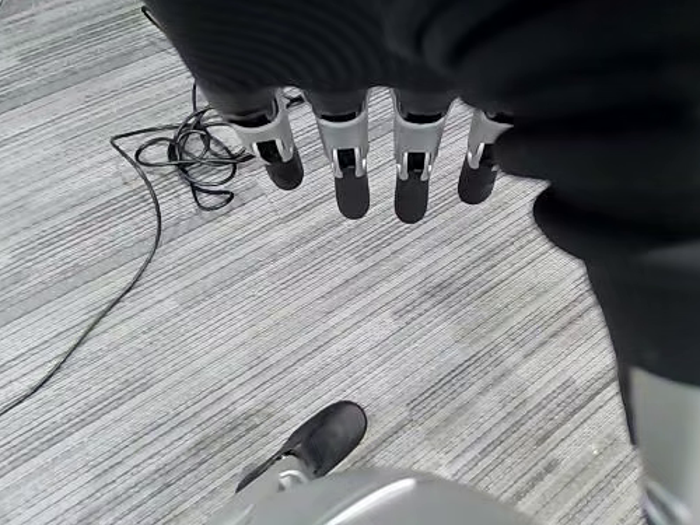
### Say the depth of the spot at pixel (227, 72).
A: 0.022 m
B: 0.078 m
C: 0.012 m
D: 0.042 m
B

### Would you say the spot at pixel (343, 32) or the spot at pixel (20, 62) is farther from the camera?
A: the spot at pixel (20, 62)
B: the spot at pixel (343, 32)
A

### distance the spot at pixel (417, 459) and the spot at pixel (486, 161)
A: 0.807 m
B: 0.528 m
B

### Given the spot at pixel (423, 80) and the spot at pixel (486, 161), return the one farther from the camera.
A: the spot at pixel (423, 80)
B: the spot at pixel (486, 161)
B

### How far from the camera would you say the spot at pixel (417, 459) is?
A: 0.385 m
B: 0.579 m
B

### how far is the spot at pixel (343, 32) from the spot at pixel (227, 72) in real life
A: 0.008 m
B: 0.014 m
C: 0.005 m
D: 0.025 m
D

